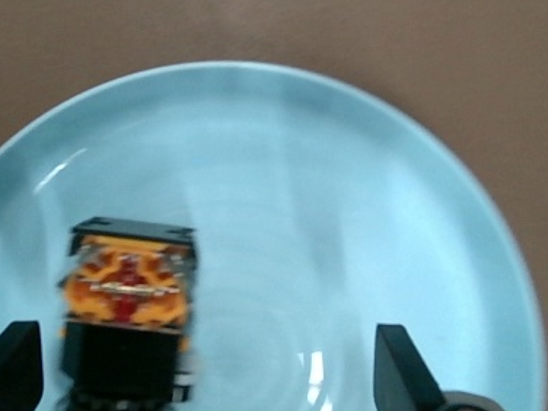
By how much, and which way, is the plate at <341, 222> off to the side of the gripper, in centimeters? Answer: 4.1 centimeters to the right
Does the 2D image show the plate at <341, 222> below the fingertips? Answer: no
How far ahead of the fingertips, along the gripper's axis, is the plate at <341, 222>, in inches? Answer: 0.6 inches
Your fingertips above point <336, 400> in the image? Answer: yes
